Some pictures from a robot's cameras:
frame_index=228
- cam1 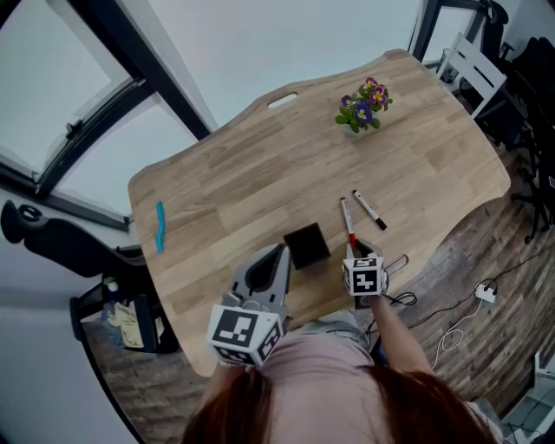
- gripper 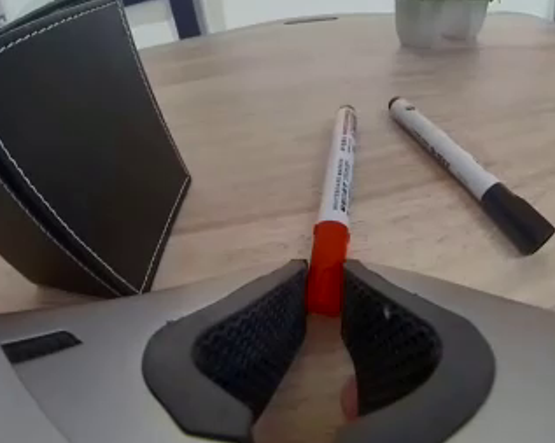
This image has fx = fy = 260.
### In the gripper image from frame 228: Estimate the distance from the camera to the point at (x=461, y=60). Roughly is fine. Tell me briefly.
0.23 metres from the camera.

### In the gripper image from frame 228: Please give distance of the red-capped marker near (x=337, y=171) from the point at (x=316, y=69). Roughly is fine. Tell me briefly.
About 0.19 metres, straight-line.

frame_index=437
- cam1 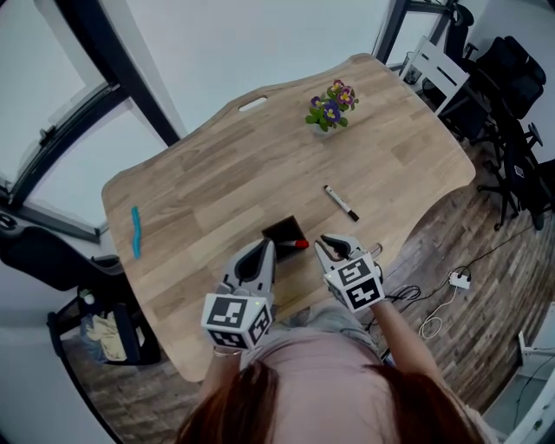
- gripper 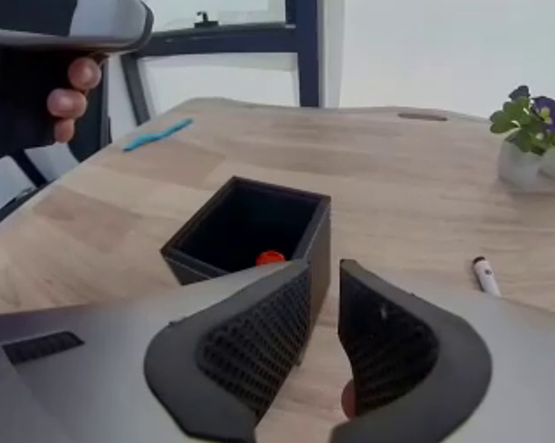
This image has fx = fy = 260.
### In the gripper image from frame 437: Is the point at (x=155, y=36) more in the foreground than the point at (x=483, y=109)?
No

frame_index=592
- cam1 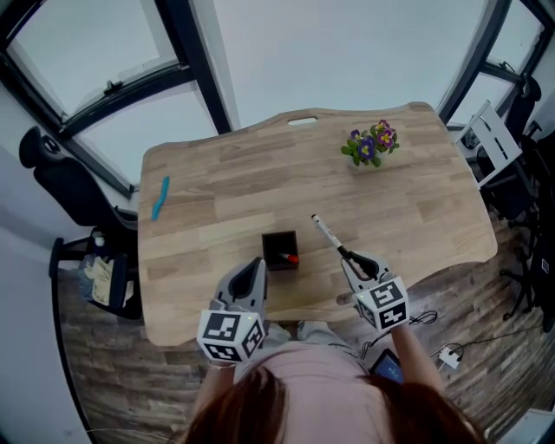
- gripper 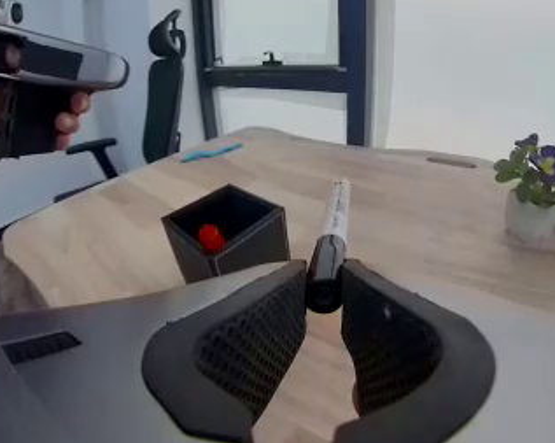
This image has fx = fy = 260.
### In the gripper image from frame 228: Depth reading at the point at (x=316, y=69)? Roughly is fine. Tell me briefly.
The point at (x=316, y=69) sits about 0.26 metres away.

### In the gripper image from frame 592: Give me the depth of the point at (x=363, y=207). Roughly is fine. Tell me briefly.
The camera is 0.44 metres from the point at (x=363, y=207).

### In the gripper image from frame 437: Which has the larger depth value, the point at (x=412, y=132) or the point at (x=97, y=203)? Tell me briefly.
The point at (x=412, y=132) lies farther out.

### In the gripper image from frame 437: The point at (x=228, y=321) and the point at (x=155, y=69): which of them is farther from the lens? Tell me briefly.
The point at (x=155, y=69), I'd say.

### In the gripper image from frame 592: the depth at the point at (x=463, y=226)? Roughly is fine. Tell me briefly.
0.36 metres.

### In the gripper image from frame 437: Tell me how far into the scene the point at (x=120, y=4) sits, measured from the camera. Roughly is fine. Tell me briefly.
Close to 0.09 metres.

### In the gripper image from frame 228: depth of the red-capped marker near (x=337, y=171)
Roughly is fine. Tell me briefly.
About 0.14 metres from the camera.

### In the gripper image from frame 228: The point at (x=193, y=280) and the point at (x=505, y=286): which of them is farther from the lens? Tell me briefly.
the point at (x=193, y=280)

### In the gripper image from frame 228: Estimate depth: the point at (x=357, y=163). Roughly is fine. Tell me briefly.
Approximately 0.16 metres.

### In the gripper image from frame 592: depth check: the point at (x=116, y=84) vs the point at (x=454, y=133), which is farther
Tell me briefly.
The point at (x=454, y=133) sits farther back.

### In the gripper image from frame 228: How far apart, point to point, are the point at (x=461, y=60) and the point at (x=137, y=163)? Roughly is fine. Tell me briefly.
Roughly 0.35 metres in a straight line.

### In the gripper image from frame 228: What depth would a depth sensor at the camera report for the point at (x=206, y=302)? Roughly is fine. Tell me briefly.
The camera is 0.09 metres from the point at (x=206, y=302).

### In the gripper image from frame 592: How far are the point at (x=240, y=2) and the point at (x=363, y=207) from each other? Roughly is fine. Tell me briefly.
approx 1.20 metres

